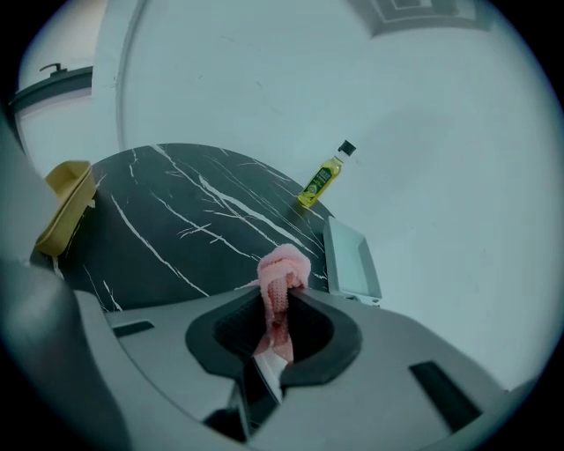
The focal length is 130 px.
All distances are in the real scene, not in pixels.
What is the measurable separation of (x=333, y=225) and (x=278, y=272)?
0.932ft

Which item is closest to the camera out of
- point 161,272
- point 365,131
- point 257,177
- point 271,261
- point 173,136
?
point 271,261

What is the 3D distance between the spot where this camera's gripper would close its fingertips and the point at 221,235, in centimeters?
14.4

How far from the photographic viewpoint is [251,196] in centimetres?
30.9

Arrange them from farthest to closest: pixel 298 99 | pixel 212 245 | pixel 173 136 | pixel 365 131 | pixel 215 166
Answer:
pixel 298 99 → pixel 365 131 → pixel 173 136 → pixel 215 166 → pixel 212 245

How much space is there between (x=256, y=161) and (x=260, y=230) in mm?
289

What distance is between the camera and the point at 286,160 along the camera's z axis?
33.02 inches

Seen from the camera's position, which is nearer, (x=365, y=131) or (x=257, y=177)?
(x=257, y=177)

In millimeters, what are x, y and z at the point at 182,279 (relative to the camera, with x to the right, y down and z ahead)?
(-128, 77, 145)

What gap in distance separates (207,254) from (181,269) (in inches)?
1.75

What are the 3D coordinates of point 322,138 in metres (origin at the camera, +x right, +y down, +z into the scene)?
(0.240, -0.472, 0.669)

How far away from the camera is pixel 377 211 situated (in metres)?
0.503

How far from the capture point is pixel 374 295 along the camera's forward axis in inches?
10.26

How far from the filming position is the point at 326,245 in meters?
0.308

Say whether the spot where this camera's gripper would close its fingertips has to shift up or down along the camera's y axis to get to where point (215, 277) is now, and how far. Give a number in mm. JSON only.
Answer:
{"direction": "down", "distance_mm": 26}

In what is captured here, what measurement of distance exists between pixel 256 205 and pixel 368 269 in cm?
34.4

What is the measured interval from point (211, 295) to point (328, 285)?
8.50 inches

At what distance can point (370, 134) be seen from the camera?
1.550 ft

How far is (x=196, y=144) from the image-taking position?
0.344 metres

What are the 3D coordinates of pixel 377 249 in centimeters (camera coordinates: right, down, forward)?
(43.6, 12.6, 51.2)

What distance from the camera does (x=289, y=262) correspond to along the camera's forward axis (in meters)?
0.100

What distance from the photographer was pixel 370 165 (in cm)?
50.1

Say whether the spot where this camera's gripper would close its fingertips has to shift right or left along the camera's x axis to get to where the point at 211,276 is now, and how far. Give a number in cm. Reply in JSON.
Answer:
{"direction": "left", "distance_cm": 8.8}

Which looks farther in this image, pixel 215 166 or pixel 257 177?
pixel 257 177

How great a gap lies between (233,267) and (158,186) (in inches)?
8.58

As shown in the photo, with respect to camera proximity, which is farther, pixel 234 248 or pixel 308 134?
pixel 308 134

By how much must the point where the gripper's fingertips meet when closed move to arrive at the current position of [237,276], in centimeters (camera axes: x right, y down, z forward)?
(-5.6, 2.8, 7.9)
